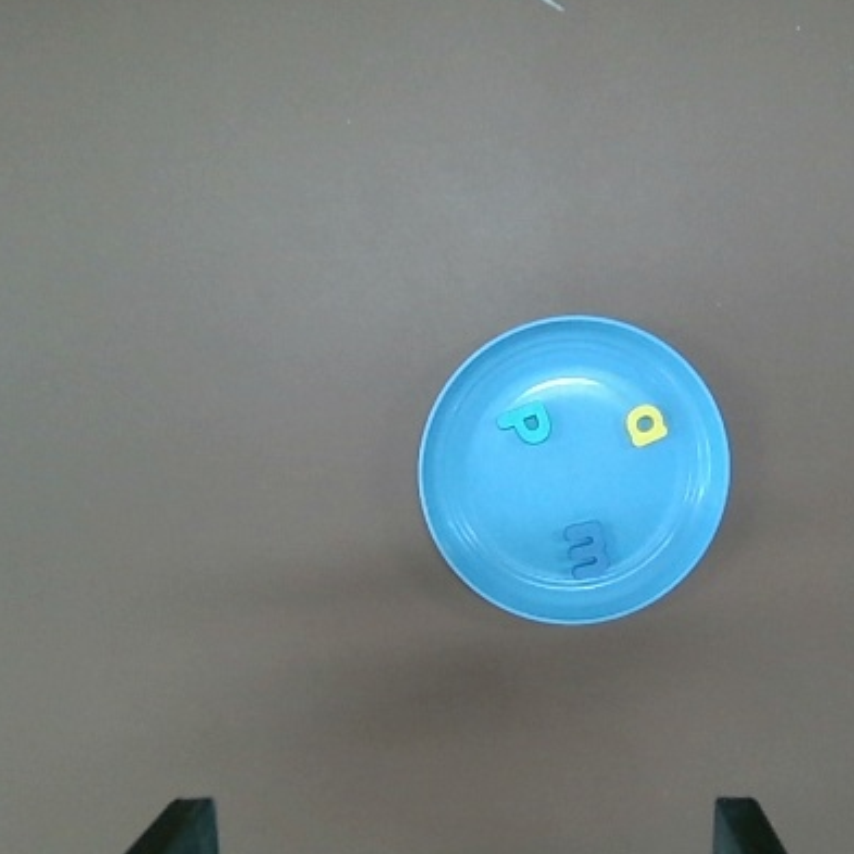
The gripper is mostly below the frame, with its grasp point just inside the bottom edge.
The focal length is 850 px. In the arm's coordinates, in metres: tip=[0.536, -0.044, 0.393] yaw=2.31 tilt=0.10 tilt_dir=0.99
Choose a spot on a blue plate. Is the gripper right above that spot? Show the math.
Blue plate: pixel (472, 522)
Going straight down, the gripper lands at: (490, 482)
Error right in the picture ≈ -0.012 m
Error up in the picture ≈ -0.025 m
Picture right, in the arm's axes = (cos(yaw), sin(yaw)) = (cos(2.31), sin(2.31)) = (-0.674, 0.739)
Picture up, in the arm's axes = (-sin(yaw), cos(yaw)) = (-0.739, -0.674)
Move = error right * picture right + error up * picture up = -0.012 * (-0.674, 0.739) + (-0.025) * (-0.739, -0.674) = (0.027, 0.008) m
Goal = tip + move = (0.536, -0.044) + (0.027, 0.008) = (0.563, -0.036) m
Length of the move = sqrt(0.027^2 + 0.008^2) = 0.028 m
Lined up (within 0.02 m)? 0.028 >= 0.02, so no
